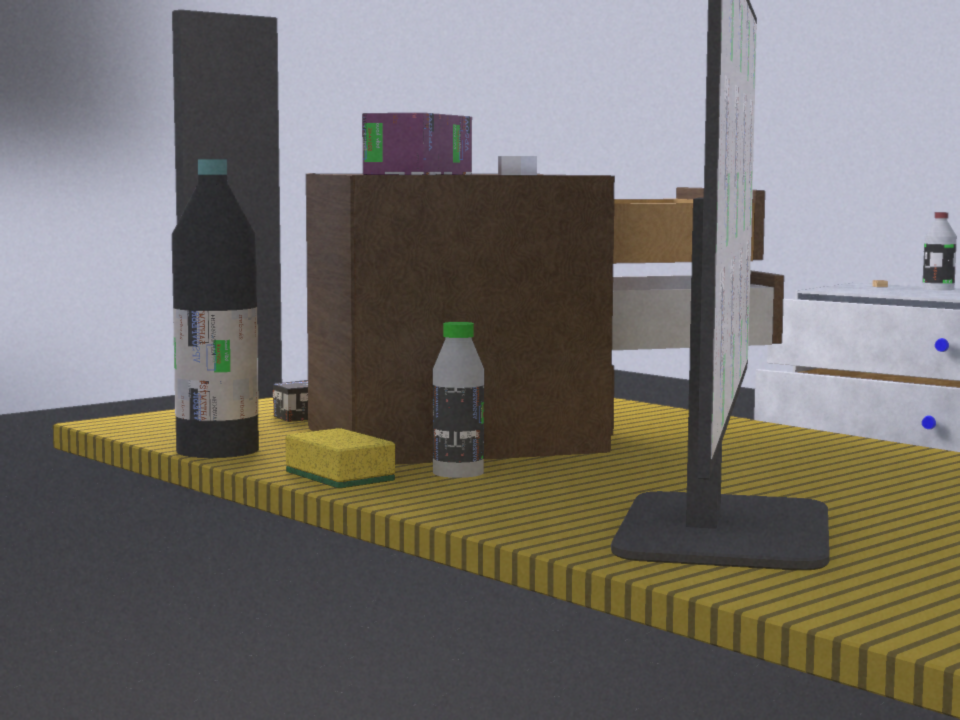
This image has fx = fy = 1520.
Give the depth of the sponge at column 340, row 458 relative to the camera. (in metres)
1.44
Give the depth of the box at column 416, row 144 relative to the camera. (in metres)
1.58
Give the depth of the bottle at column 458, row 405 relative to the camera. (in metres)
1.49
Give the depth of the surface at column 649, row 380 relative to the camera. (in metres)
7.19
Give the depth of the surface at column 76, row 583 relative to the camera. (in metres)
3.69
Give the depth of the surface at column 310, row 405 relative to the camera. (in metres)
1.76
